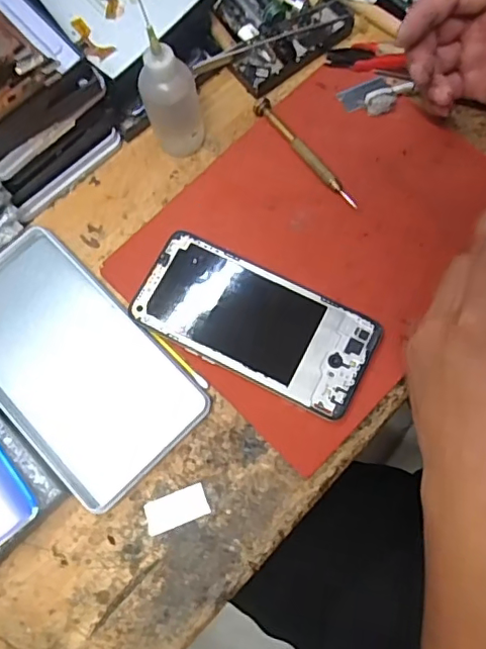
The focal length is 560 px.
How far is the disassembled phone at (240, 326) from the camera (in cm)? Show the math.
Opposite edges: (147, 274), (361, 379)
Physical size across the line of sight ≈ 15.7 cm
Apparent size = √((361 - 147)² + (379 - 274)²) = 238 px
Distance from the camera = focal length × physical size / apparent size = 560 × 15.7 / 238 = 36.9 cm
